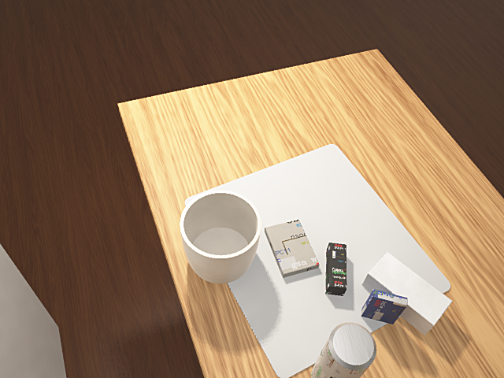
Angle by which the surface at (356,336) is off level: 0°
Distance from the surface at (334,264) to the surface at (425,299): 13 centimeters
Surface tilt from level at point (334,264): 0°
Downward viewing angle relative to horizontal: 53°
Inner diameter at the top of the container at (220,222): 10 centimeters
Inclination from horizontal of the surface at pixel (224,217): 83°
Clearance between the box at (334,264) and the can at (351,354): 9 centimeters
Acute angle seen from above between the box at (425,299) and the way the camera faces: 51°
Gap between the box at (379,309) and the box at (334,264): 3 centimeters
